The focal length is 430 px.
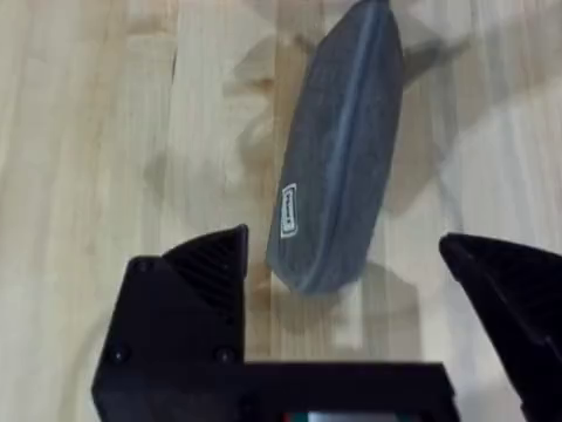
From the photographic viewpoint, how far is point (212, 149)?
36.3cm

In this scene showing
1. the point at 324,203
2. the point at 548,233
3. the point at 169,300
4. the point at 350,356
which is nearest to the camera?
the point at 169,300

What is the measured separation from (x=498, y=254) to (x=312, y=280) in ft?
0.341

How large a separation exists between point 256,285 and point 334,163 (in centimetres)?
13.7

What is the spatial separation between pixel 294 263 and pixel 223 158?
0.460ft

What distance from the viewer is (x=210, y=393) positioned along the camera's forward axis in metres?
0.108

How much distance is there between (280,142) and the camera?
1.209 feet

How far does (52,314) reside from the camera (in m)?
0.323

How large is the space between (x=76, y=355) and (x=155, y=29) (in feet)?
0.950

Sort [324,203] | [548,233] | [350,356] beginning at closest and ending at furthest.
[324,203] < [350,356] < [548,233]

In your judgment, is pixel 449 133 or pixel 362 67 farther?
pixel 449 133

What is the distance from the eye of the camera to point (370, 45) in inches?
10.37

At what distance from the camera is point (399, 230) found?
357mm

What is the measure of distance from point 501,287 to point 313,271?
4.04 inches

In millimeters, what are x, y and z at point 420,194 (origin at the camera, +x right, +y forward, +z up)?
(116, 366, 14)

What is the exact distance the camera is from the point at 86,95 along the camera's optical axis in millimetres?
367

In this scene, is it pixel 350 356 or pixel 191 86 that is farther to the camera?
pixel 191 86

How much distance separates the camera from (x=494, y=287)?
172 mm

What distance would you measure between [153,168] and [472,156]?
0.271m

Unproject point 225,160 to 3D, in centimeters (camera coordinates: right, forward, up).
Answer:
(-4.8, 36.1, 4.3)

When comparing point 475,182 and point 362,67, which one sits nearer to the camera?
point 362,67

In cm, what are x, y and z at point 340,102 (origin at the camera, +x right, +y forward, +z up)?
(3.5, 25.6, 6.4)

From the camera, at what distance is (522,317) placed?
0.521 ft
